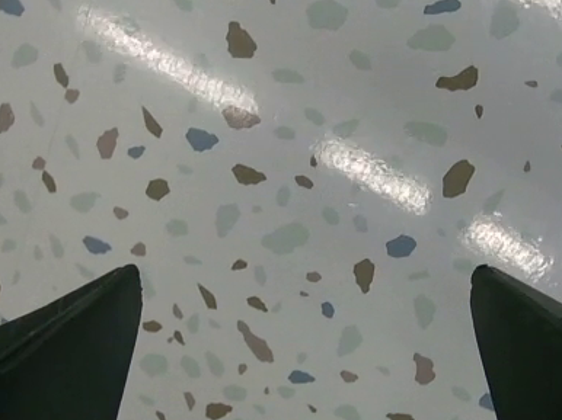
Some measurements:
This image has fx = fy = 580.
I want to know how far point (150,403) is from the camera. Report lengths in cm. About 38.2 cm
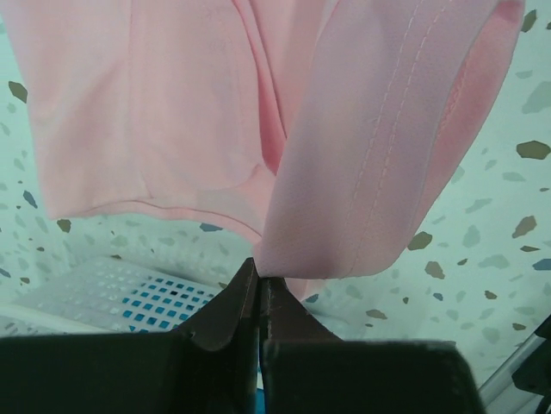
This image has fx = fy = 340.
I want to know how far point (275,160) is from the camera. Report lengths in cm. About 24.9 cm
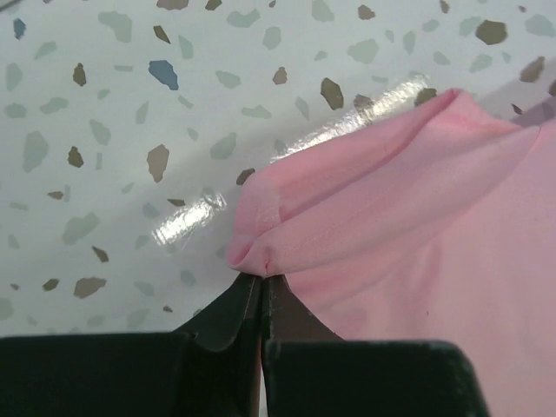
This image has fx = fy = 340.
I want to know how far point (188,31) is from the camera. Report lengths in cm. About 20.2 cm
